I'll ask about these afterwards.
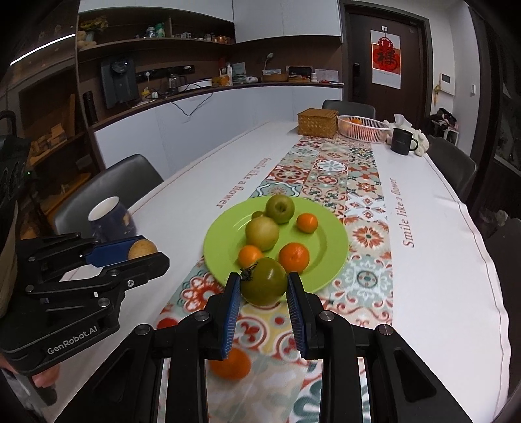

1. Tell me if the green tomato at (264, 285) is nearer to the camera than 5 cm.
no
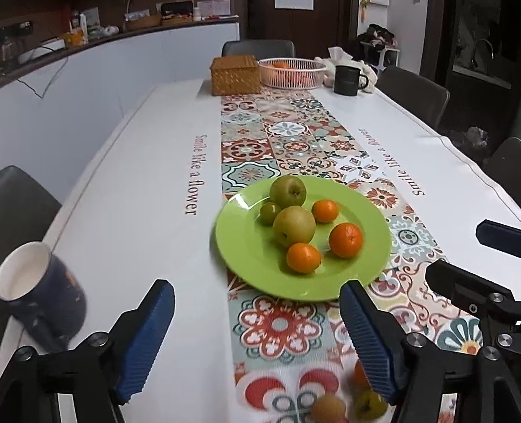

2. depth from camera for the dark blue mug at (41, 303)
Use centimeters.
19.1 cm
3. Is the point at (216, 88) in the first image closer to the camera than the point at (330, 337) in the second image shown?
no
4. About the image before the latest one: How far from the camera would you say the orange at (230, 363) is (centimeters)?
14.9 cm
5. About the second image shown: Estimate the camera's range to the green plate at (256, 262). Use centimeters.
30.9 cm
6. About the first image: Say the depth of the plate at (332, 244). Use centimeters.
28.4 cm
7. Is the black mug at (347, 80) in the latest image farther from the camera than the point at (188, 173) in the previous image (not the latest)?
yes
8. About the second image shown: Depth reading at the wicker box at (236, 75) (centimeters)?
80.1 cm
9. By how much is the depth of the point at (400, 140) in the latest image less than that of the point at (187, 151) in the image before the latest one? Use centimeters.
60.1 cm
